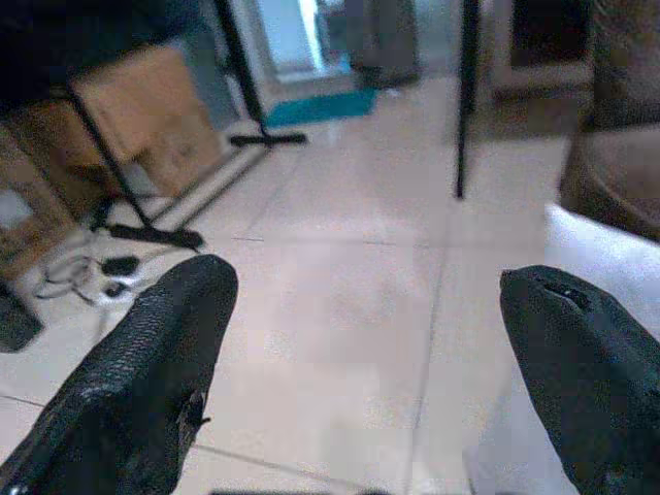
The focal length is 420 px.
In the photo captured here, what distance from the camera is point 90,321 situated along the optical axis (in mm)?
995

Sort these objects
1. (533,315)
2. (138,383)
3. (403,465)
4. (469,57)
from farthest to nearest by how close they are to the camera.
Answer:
(469,57)
(403,465)
(533,315)
(138,383)

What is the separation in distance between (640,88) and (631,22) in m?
0.07

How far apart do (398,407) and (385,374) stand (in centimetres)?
6.6

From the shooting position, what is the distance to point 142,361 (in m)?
0.06

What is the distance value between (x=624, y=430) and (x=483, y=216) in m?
1.01

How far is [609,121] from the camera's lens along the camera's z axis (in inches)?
19.91

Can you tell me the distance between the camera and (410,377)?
0.72 m

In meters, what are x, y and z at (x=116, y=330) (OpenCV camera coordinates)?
(-0.035, 0.014, 0.068)

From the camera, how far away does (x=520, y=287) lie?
0.10m

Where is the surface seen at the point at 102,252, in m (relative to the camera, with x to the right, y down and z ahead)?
(-0.675, 0.018, 1.225)

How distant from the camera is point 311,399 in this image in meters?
0.73

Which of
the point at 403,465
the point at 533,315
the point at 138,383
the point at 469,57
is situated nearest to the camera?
the point at 138,383

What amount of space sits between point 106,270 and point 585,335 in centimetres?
113.3

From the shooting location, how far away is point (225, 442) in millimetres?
692

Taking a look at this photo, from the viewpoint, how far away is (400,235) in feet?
3.35

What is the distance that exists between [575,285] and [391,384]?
0.68m

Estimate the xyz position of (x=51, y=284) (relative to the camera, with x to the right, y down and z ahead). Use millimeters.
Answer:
(-779, 105, 1153)

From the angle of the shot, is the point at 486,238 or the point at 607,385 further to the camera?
the point at 486,238

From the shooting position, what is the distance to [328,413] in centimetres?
70.1

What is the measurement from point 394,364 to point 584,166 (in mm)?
437

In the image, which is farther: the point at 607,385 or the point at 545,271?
the point at 545,271
